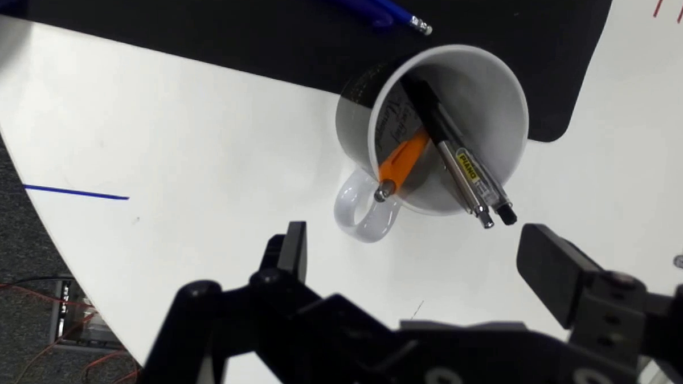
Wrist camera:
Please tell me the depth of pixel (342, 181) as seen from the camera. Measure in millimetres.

about 300 millimetres

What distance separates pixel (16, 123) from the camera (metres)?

about 0.248 metres

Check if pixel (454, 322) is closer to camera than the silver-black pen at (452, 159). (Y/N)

N

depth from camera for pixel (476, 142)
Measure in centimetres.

about 23.5 centimetres

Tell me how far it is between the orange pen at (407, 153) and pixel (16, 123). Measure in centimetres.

about 24.9 centimetres

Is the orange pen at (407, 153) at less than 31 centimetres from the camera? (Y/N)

Y

